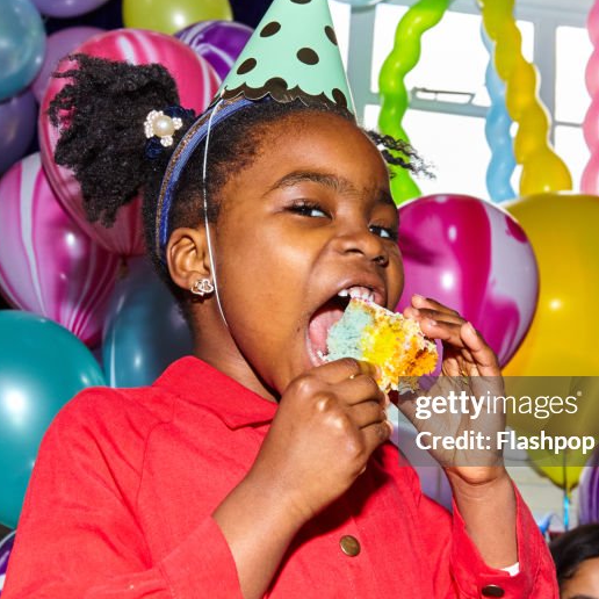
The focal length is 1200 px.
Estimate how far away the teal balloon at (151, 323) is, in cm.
256.2
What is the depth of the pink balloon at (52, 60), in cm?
318.8
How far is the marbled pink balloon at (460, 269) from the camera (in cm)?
253.5
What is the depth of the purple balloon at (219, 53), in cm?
282.2
